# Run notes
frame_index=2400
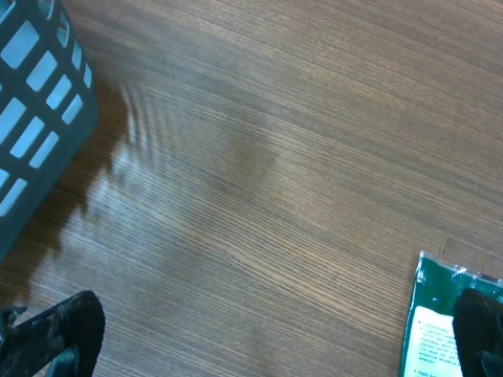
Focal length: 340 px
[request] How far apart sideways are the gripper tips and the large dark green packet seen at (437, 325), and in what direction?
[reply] 124 millimetres to the right.
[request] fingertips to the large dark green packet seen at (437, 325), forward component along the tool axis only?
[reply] ~121 millimetres.
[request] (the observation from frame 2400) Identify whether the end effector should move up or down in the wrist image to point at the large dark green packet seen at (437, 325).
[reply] Down.
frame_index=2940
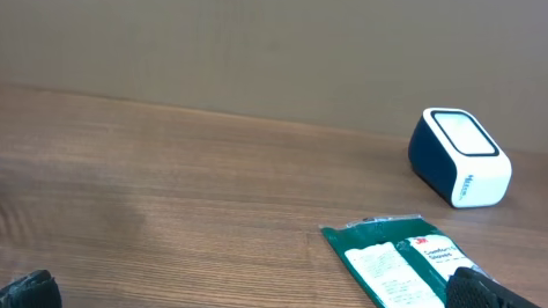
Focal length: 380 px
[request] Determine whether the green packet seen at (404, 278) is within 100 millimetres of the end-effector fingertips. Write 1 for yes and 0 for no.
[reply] 0
